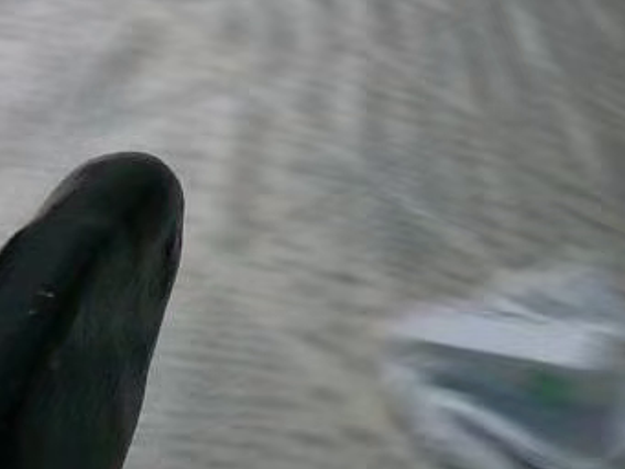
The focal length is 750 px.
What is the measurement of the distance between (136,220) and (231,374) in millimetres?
183

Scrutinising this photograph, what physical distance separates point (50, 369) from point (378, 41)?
42.1 centimetres

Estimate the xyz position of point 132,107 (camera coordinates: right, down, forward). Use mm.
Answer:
(-86, -62, 363)

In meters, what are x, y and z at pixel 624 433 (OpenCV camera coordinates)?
(0.115, 0.073, 0.272)

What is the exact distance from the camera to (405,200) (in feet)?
1.143

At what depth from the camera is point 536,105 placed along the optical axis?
440mm

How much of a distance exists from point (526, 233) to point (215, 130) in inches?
6.17

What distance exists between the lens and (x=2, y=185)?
12.22 inches

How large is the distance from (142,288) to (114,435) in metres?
0.016

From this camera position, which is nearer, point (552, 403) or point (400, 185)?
point (552, 403)

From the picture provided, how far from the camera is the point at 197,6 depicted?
1.475ft

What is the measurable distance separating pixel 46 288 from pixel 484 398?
0.637ft

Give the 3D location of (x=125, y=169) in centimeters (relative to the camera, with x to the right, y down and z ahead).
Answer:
(-2.4, -0.8, 9.6)

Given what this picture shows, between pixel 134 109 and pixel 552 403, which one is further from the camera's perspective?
pixel 134 109

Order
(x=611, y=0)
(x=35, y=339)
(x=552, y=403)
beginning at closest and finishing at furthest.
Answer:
(x=35, y=339) → (x=552, y=403) → (x=611, y=0)

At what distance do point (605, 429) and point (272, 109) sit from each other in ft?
0.730

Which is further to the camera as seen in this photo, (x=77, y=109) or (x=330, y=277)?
(x=77, y=109)

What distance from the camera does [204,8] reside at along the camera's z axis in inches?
17.68

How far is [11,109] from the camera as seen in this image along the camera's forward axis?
347mm

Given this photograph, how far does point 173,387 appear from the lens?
256mm

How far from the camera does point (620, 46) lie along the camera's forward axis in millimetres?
534

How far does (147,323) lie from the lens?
95 mm

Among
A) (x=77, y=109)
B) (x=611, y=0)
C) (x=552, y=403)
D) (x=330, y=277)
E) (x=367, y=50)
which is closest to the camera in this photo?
(x=552, y=403)
